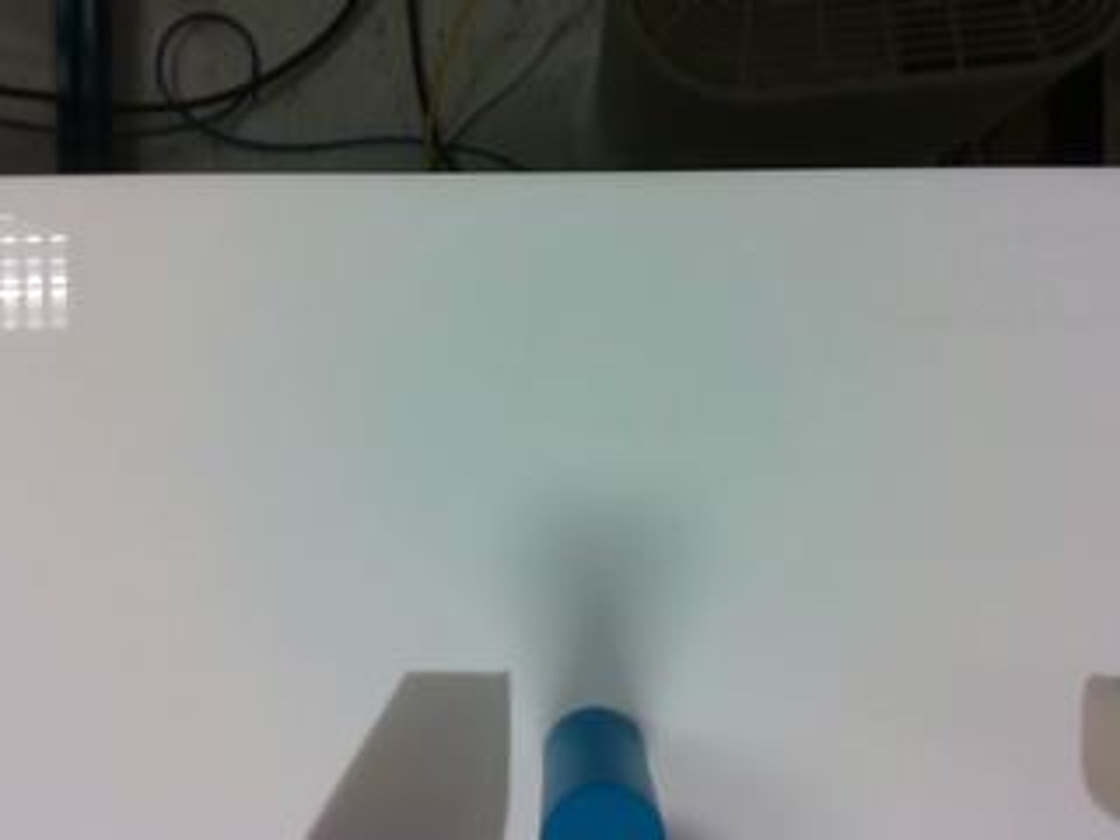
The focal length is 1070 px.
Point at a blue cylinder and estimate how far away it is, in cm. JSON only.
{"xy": [600, 796], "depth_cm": 24.1}
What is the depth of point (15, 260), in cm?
29.7
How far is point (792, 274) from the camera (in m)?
0.30
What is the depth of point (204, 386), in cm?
29.8
